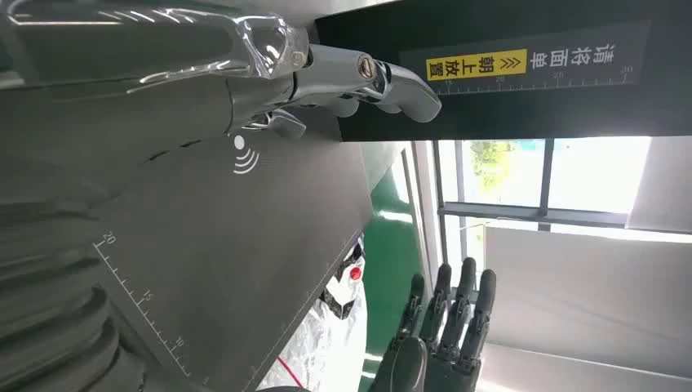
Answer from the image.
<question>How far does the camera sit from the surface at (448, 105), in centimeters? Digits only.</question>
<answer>36.8</answer>
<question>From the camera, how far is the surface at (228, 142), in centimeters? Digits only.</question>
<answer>31.2</answer>
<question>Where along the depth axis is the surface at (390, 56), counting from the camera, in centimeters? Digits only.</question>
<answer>37.4</answer>
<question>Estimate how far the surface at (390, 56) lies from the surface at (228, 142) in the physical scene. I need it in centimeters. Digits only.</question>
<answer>19.1</answer>
